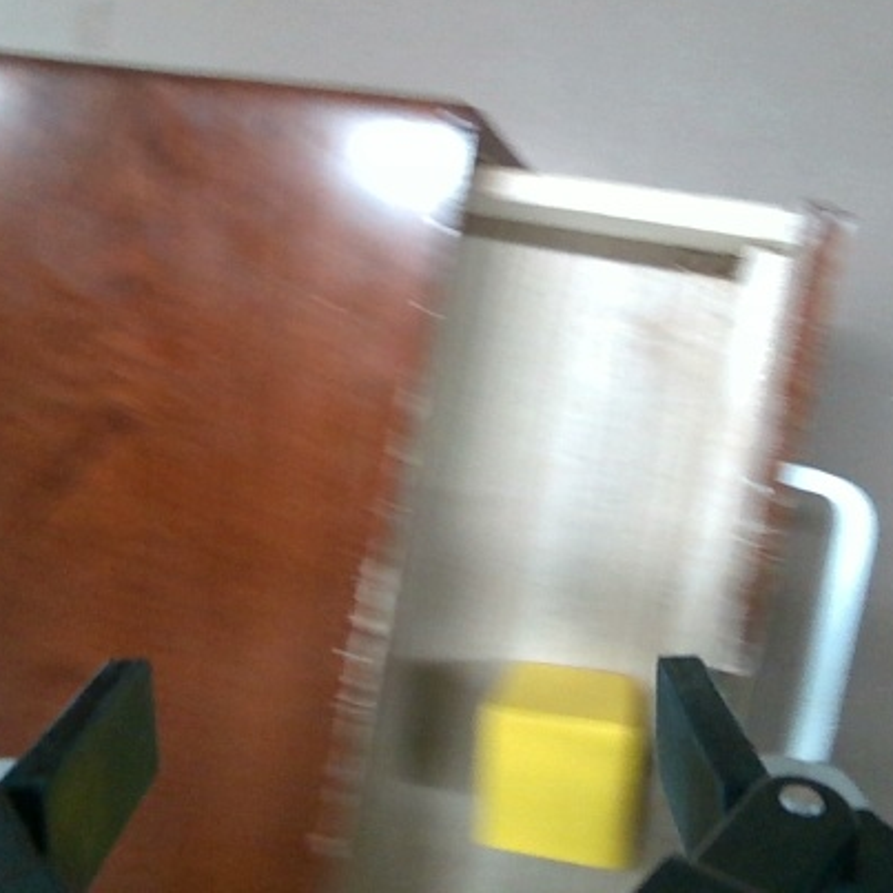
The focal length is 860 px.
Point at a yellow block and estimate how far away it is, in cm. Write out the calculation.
Position in the image: (561, 763)
Edges: (474, 757), (644, 774)
Apparent size = √((644 - 474)² + (774 - 757)²) = 171 px
True size ≈ 5.5 cm
Distance = focal length × true size / apparent size = 860 × 5.5 / 171 = 27.7 cm
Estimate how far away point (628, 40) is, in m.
0.440
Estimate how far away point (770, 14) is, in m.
0.420
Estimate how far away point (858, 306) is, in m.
0.414
